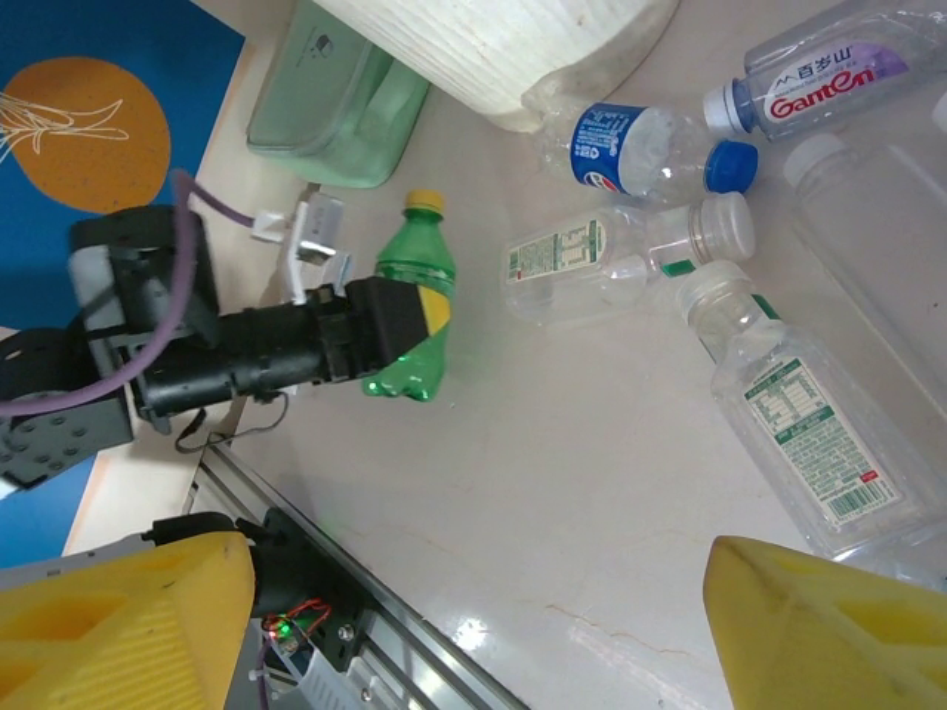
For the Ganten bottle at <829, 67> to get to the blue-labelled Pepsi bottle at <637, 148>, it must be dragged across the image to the left.
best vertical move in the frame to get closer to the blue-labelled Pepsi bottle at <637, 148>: up
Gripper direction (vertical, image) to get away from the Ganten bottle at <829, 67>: down.
